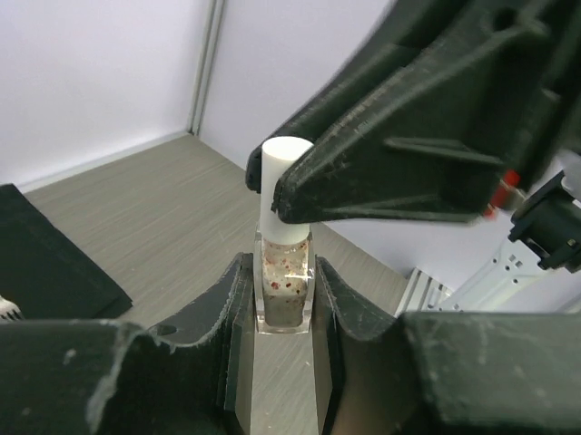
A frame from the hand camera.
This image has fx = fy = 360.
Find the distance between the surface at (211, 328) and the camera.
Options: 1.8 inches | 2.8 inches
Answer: 2.8 inches
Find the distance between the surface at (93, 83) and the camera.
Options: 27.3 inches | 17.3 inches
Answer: 27.3 inches
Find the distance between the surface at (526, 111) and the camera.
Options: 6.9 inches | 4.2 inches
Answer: 4.2 inches
